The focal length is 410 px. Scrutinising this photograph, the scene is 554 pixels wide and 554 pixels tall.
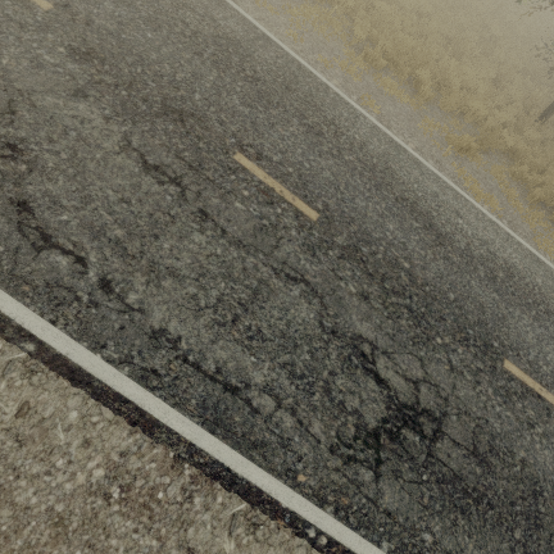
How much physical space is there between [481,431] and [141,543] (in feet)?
15.7

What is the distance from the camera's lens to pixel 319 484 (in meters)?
4.93

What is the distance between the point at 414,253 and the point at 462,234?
1.69 metres

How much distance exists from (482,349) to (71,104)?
735cm

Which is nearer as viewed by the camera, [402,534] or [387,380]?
[402,534]

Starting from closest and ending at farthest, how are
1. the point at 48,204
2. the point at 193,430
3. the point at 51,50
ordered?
1. the point at 193,430
2. the point at 48,204
3. the point at 51,50

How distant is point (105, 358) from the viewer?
15.0ft

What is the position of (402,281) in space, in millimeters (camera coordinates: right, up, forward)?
(2104, -60, 6774)

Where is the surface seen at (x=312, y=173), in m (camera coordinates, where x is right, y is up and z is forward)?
(0.63, 1.81, 7.00)

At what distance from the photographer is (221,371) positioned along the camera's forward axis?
16.3 ft

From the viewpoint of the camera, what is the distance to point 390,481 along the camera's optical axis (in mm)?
5275

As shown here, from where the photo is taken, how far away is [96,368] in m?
4.50

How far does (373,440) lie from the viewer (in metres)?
5.40

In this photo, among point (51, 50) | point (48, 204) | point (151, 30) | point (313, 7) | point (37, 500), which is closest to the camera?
point (37, 500)

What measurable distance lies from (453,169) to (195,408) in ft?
26.8

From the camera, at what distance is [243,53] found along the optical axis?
7.71 meters

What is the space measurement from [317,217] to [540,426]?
5034 mm

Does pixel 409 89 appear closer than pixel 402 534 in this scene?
No

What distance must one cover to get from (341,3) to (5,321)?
10.7 m

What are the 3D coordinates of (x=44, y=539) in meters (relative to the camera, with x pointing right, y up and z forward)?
(-2.06, -2.32, 3.91)

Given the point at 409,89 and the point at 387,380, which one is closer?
the point at 387,380

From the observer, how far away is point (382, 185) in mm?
7737

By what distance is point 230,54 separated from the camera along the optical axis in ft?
24.7
